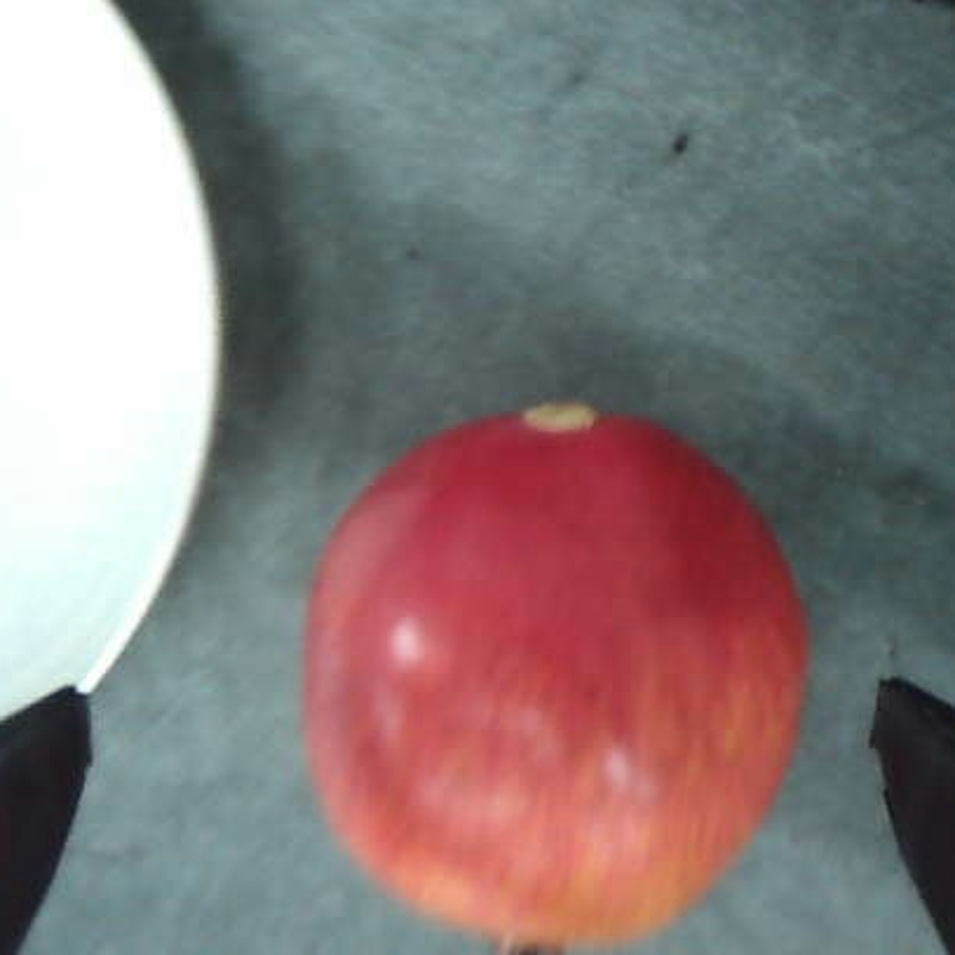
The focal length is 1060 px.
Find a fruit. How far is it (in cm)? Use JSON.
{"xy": [559, 630], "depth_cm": 13.7}
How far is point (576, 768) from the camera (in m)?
0.13
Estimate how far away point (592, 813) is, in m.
0.13
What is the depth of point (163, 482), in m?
0.20
